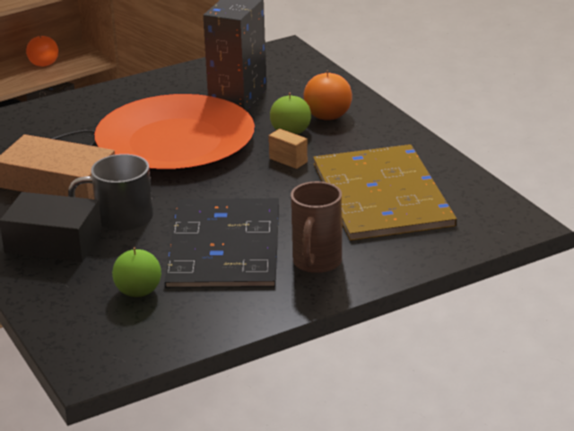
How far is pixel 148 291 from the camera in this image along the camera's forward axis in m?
1.85

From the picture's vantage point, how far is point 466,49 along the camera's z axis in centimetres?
477.0

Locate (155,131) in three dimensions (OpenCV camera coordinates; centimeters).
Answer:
(-21.5, -13.7, 226.7)

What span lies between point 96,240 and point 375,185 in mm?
424

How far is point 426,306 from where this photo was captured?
3465 millimetres

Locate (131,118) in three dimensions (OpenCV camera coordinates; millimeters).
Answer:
(-257, -161, 2292)

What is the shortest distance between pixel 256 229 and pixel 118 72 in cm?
142.1

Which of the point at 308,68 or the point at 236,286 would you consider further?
the point at 308,68

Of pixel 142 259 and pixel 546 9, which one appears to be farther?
pixel 546 9

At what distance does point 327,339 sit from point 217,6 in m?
1.27

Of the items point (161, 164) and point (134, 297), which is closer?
point (134, 297)

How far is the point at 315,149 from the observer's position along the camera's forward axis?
2209 millimetres

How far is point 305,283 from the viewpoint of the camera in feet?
6.18

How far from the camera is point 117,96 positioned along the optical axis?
239.1 cm

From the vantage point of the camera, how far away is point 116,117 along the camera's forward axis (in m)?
2.28

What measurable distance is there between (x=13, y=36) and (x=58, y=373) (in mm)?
1741

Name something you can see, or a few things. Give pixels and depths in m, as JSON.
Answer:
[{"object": "book", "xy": [385, 192], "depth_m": 2.062}]

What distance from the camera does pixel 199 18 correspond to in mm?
2991
